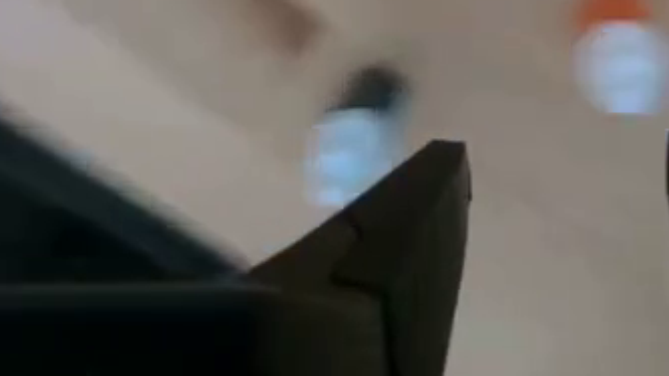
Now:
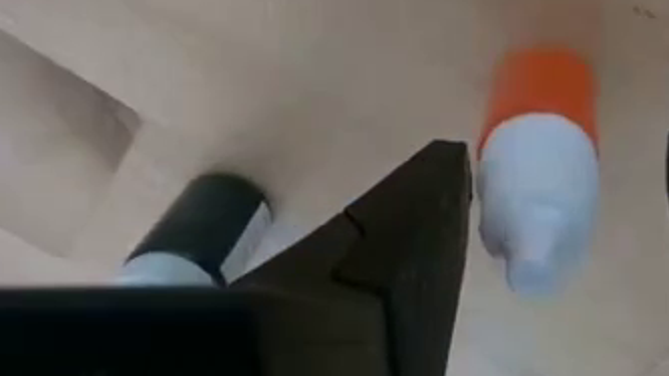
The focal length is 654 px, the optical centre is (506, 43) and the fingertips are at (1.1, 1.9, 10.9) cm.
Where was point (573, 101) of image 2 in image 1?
[637, 12]
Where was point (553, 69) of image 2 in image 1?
out of view
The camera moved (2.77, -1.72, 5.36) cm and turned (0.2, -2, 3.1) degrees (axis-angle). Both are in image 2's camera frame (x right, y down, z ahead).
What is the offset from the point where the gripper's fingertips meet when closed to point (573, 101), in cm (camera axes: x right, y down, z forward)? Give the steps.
Same point in image 1: (637, 12)
Lens distortion: small
Corrected for the turn = (637, 12) rotated by (-0.2, 2, -3.1) degrees = (659, 6)
Disparity in y = 6 − 101 = -95 px
Pixels from centre = 6 − 43 = -37 px
Depth = (focal length × move down − pixels from centre × move ahead) / disparity = (654 × (-1.72) − (-37) × 5.36) / (-95) = (-1124.88 − (-198.32)) / (-95) = -926.56 / (-95) = 9.8 cm
Right of the camera = (x − centre x) × depth / focal length = (573 − 506) × 9.8 / 654 = 1.0 cm
Down from the camera = (y − centre y) × depth / focal length = (101 − 43) × 9.8 / 654 = 0.9 cm
Offset = (right, down, depth) − fingertips = (1.0, 0.9, 9.8) − (1.1, 1.9, 10.9) = (-0.1, -1.0, -1.1) cm
Would the fingertips close on that exact spot? maybe
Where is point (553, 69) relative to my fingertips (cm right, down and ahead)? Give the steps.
Same point in image 1: out of view, so can't triangulate
Estimated depth ≈ 10.9 cm
Right of the camera = (x − centre x) × depth / focal length = (553 − 506) × 10.9 / 654 = 0.8 cm
Down from the camera = (y − centre y) × depth / focal length = (69 − 43) × 10.9 / 654 = 0.4 cm
Offset = (right, down, depth) − fingertips = (0.8, 0.4, 10.9) − (1.1, 1.9, 10.9) = (-0.3, -1.5, 0.0) cm
Would the fingertips close on that exact spot? maybe
